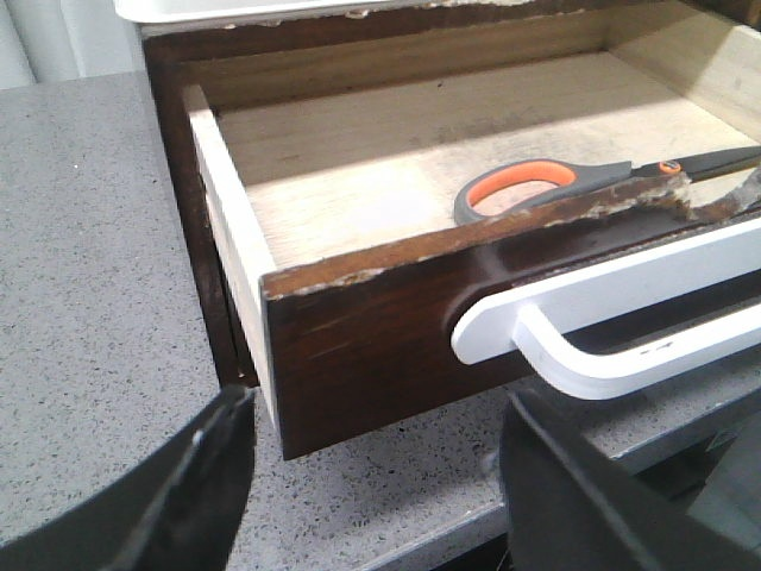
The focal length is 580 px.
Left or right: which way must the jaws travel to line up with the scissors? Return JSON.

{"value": "right"}

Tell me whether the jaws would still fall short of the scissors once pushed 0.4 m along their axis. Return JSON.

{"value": false}

